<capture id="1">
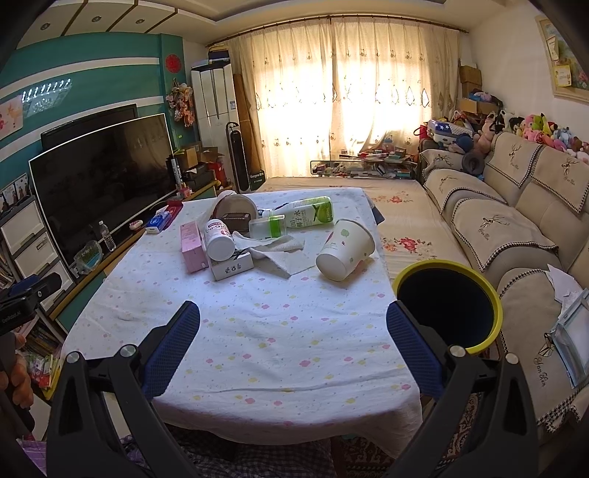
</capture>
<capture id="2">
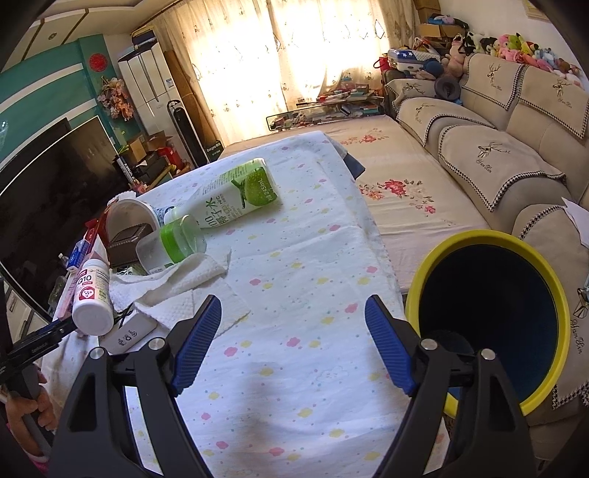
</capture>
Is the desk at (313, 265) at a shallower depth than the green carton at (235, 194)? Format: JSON {"estimate": true}
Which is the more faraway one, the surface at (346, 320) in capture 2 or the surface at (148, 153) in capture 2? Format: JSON {"estimate": "surface at (148, 153) in capture 2"}
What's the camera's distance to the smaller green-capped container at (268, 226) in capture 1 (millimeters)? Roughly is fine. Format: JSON {"estimate_mm": 429}
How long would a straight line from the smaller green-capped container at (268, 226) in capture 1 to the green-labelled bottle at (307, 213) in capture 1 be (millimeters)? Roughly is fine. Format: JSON {"estimate_mm": 93}
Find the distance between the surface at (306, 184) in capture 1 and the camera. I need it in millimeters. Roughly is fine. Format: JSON {"estimate_mm": 2442}
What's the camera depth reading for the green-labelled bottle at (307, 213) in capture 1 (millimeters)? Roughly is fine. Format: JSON {"estimate_mm": 470}
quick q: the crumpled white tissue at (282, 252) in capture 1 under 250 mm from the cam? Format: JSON {"estimate": false}
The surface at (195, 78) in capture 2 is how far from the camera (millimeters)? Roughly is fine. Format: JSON {"estimate_mm": 2038}
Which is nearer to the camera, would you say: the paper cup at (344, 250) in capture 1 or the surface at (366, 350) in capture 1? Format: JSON {"estimate": "surface at (366, 350) in capture 1"}
